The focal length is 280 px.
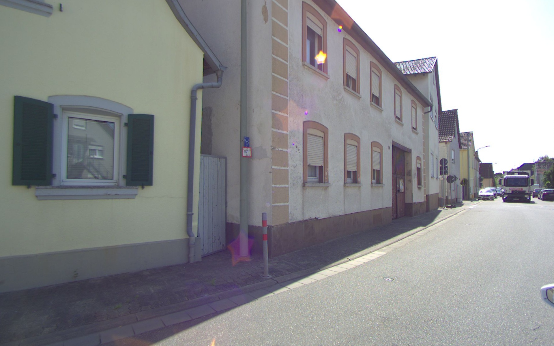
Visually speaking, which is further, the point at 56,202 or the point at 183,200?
the point at 183,200

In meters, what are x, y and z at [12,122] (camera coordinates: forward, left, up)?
(3.89, 3.65, 0.69)

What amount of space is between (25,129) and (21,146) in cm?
24

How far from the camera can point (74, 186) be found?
434cm

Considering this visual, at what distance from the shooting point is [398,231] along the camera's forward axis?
8.64 meters

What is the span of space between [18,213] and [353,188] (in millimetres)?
7770

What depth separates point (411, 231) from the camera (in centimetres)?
876

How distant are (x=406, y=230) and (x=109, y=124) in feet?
27.4

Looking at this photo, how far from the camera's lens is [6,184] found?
153 inches

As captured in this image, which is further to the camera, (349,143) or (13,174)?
(349,143)

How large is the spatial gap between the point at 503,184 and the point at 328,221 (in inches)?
1398

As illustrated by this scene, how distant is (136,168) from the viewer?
4.80 m

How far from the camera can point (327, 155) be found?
757 centimetres

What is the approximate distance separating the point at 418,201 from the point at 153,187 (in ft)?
47.7

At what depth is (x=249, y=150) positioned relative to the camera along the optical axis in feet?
19.5

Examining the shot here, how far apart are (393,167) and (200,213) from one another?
10.0 m

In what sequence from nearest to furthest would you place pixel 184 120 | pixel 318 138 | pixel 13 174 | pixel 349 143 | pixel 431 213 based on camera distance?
1. pixel 13 174
2. pixel 184 120
3. pixel 318 138
4. pixel 349 143
5. pixel 431 213

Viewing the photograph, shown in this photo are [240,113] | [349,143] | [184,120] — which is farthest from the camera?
[349,143]

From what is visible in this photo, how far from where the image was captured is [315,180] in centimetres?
704

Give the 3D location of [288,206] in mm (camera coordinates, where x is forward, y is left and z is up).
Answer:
(6211, -214, -668)

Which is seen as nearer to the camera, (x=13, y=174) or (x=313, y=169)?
(x=13, y=174)

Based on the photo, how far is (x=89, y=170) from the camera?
465 cm

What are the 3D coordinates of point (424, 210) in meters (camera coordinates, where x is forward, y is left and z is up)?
(16.04, -8.23, -1.90)
